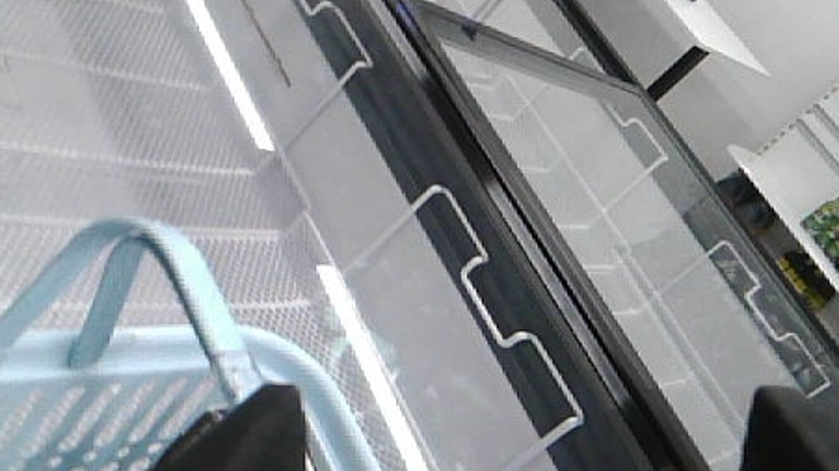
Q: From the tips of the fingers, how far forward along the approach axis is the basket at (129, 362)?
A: approx. 23.4 centimetres
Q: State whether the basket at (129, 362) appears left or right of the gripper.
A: left
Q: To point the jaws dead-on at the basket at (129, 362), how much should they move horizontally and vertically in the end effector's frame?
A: 16.4 centimetres left, 12.4 centimetres down
